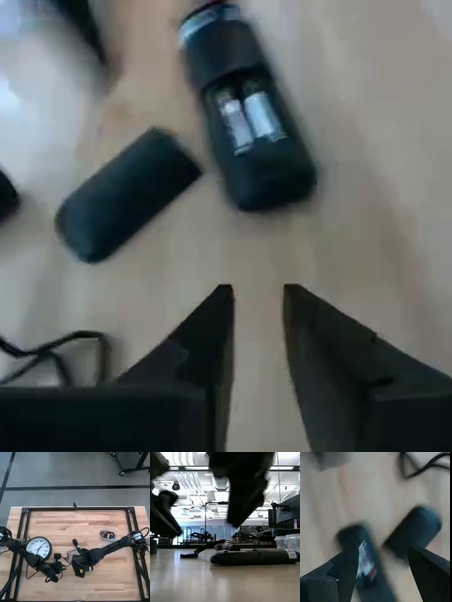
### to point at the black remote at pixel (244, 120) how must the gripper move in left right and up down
0 centimeters left, 4 centimeters up.

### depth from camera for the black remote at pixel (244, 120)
Approximately 18 centimeters.

